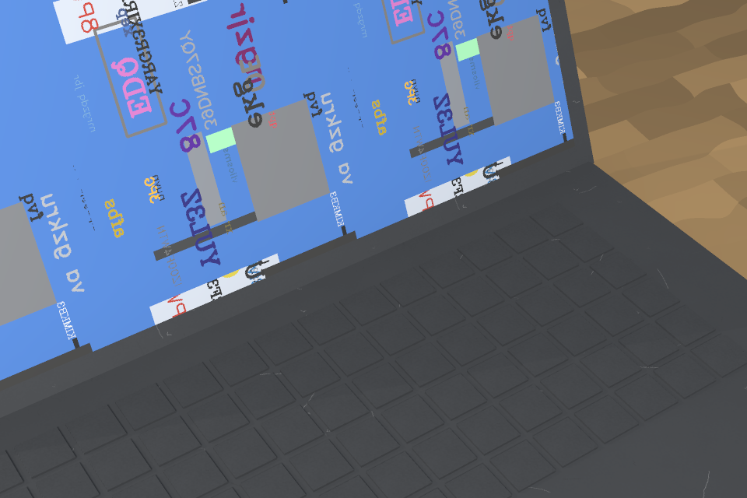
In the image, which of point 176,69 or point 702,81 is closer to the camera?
point 176,69

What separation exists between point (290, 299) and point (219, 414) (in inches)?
2.53

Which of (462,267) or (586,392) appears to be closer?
(586,392)

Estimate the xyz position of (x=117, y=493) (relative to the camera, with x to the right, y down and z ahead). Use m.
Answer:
(-0.085, 0.081, 0.423)

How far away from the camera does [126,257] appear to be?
18.17 inches

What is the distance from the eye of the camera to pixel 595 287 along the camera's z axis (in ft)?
1.644

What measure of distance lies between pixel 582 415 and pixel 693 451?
0.040 meters

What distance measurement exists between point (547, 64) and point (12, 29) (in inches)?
8.96

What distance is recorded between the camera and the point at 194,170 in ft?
1.539

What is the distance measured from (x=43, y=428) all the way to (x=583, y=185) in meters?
0.249

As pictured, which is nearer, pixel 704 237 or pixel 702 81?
pixel 704 237

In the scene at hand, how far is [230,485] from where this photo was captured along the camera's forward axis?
42.7cm

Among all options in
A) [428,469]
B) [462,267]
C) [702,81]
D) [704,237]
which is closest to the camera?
[428,469]

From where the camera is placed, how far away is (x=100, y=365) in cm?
46.4

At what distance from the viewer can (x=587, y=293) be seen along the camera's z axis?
1.635ft

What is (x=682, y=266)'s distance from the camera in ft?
1.681

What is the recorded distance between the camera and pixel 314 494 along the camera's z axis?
0.424m

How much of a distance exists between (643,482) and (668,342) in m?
0.068

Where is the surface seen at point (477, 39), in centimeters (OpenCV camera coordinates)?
(4.3, -8.6, 52.3)

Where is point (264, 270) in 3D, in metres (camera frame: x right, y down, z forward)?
(-0.042, 0.008, 0.491)

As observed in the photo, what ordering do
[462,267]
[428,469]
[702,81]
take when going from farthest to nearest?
[702,81] > [462,267] > [428,469]

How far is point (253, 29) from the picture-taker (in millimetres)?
471

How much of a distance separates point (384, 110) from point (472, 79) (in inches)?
1.72
